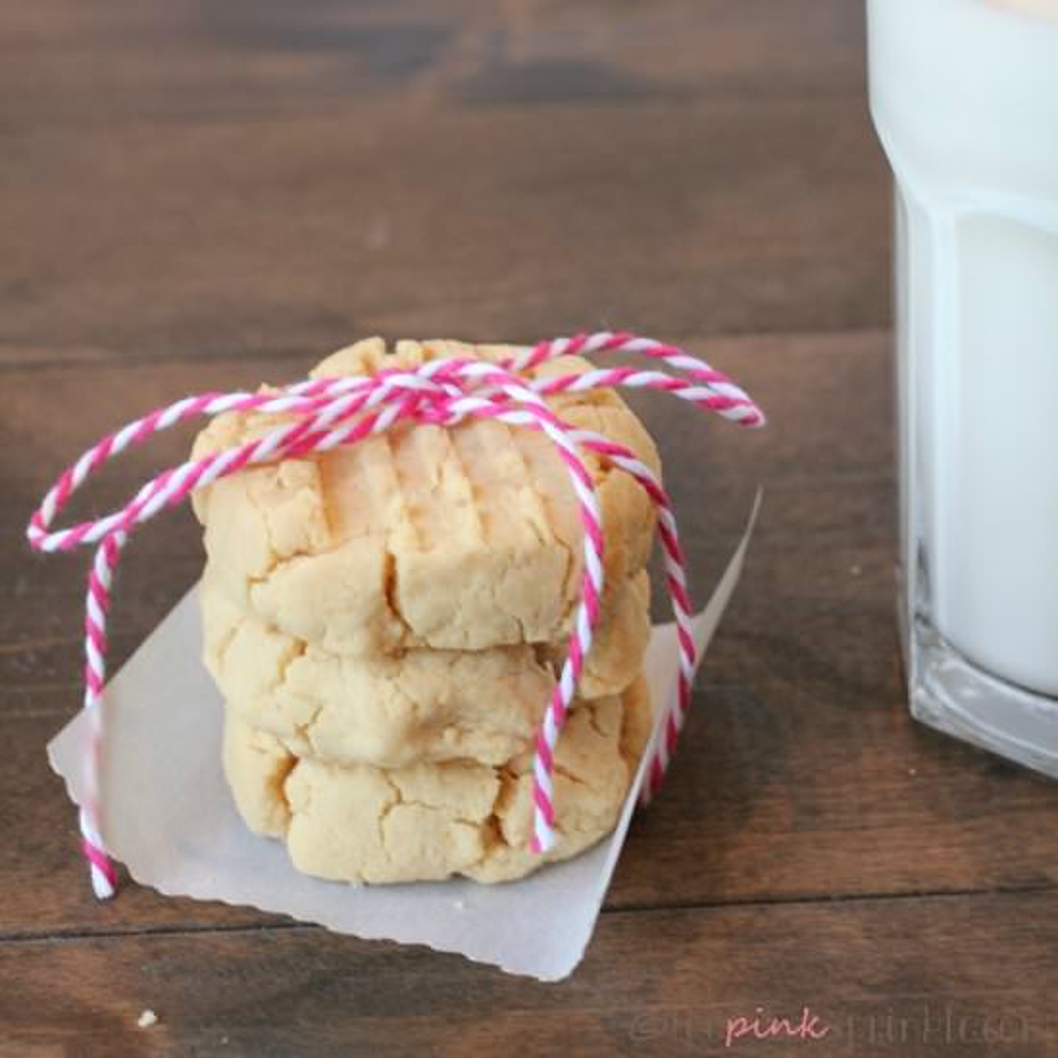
The real width of the cookie stack tied with twine at (420, 597) is roughly 0.067 m.
The estimate for the length of the round cookie at (422, 524) is 0.053 m.
As the crow flies, the cookie stack tied with twine at (420, 597) to the pink and white twine at (379, 414) is 0.028 m.
